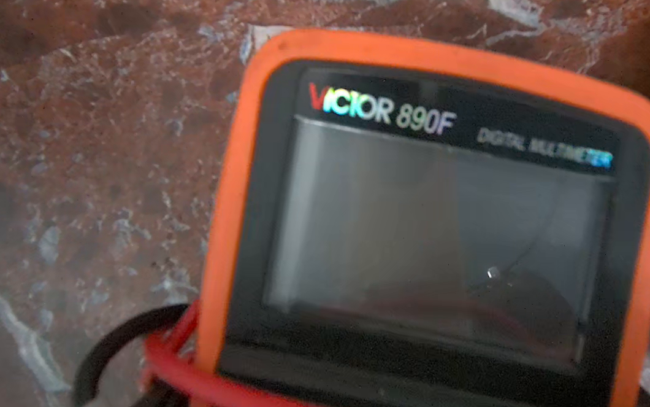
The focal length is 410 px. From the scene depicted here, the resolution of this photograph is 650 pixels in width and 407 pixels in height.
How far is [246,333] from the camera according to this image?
7.3cm

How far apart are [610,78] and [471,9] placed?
0.04m

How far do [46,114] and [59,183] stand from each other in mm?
18

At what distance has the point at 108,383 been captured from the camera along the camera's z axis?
12.9cm

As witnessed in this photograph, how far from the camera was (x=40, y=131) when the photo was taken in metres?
0.13

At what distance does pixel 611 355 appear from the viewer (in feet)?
0.21

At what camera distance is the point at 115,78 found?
0.12 metres

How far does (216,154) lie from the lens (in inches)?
4.66

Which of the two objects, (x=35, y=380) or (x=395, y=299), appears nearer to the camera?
(x=395, y=299)

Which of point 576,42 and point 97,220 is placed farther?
point 97,220

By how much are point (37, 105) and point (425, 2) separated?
110 millimetres

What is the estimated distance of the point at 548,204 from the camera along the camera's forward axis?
6.2 cm

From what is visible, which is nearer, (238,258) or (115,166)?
(238,258)

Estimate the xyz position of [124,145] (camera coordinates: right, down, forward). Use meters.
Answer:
(-0.053, -0.016, 0.123)

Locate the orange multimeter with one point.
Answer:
(422, 236)

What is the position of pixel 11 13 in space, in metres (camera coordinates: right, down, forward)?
(-0.085, -0.050, 0.125)

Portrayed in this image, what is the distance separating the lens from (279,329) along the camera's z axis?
72 mm

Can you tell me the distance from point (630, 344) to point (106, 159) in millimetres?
129
